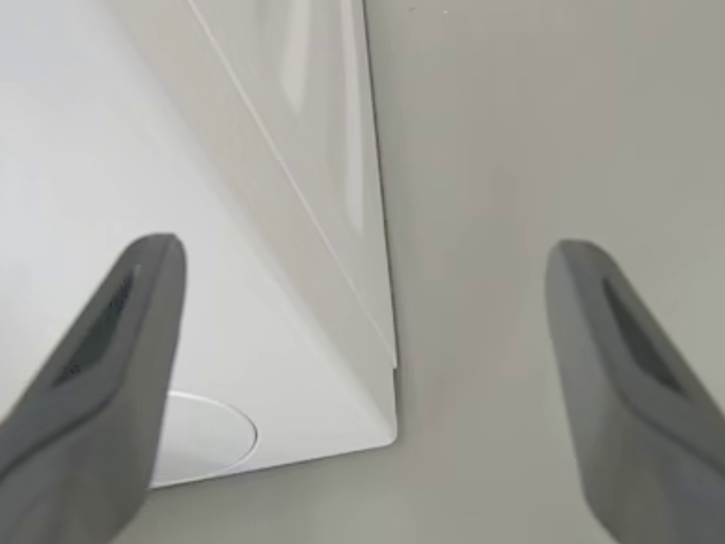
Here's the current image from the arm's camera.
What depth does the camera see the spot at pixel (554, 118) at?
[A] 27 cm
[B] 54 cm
B
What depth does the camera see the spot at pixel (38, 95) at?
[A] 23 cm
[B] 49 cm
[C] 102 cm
A
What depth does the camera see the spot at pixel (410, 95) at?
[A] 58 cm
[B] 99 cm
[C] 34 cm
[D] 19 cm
A
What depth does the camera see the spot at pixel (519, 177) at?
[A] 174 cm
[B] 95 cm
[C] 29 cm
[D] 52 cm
D
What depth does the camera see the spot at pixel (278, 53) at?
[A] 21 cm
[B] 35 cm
B
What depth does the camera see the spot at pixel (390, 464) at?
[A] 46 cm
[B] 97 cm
A
